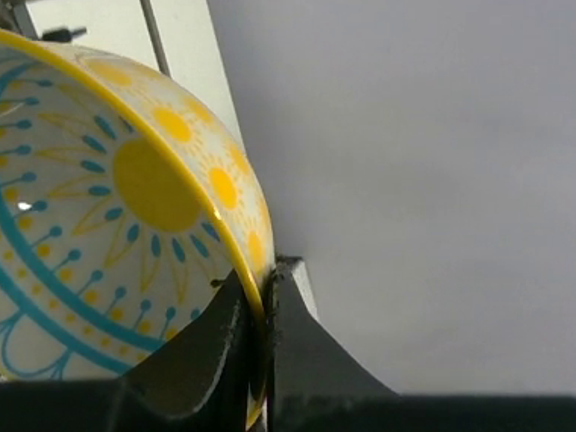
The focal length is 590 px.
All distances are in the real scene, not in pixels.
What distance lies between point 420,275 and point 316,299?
0.159 meters

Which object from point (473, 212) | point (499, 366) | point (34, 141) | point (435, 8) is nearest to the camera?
point (34, 141)

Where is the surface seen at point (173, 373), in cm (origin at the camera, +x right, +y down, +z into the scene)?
(-1.6, 2.2, 8.2)

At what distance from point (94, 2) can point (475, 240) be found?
0.481 meters

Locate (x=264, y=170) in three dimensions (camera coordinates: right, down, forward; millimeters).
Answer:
(-30, -58, 747)

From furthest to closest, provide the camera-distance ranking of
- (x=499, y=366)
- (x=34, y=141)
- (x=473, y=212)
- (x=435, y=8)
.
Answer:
1. (x=499, y=366)
2. (x=473, y=212)
3. (x=435, y=8)
4. (x=34, y=141)

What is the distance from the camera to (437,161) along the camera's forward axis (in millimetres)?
658

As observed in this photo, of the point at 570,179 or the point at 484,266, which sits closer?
the point at 570,179

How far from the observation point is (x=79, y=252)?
18.8 cm

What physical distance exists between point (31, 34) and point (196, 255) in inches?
8.19

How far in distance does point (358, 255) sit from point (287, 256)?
101 mm

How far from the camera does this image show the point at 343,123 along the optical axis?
0.675 metres

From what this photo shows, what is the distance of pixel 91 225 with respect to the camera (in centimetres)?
18.7

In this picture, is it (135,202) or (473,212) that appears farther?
(473,212)

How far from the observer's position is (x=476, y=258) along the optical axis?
70.5 centimetres

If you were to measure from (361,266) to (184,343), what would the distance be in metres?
0.687

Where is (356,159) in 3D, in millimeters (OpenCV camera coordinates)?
(81, -66, 693)

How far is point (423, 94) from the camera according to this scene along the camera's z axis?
62.4cm

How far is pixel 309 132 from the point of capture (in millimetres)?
697

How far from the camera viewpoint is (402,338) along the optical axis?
0.815 m

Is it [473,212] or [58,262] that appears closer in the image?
[58,262]

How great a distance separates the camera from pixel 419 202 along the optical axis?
0.693 metres

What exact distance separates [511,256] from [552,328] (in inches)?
4.45
